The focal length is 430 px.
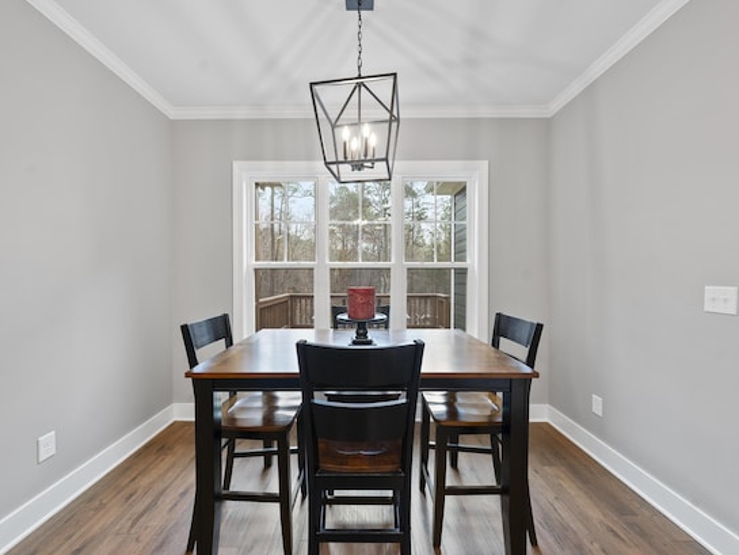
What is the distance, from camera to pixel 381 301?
3.77 metres

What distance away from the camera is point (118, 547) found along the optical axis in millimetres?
1894

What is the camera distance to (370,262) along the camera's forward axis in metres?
3.70

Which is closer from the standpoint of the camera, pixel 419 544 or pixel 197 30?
pixel 419 544

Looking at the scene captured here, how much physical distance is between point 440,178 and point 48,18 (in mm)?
2742

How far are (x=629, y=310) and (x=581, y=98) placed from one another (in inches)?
60.8

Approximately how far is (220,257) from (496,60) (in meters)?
2.50

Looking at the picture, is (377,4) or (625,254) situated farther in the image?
(625,254)

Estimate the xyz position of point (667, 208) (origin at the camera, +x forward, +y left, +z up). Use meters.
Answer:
(2.25, -1.52, 0.35)

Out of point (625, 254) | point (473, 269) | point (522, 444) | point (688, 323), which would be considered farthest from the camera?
point (473, 269)

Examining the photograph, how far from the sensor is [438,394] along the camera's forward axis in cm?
231

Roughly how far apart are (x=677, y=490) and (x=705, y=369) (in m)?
0.65

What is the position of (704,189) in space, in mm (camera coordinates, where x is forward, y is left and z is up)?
(2019, -1527, 402)

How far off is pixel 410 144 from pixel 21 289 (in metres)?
2.79

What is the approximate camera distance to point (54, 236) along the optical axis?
2.20 m

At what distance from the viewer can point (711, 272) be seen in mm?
1985

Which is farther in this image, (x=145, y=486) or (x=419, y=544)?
(x=145, y=486)

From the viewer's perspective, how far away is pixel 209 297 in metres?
3.54

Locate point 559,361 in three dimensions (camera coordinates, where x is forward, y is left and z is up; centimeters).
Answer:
(344, -149, -66)

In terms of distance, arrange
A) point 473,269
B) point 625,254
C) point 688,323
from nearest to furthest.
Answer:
point 688,323
point 625,254
point 473,269

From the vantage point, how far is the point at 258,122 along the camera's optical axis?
11.7 feet

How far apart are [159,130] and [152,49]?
0.82 metres

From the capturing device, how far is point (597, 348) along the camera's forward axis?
9.54 feet
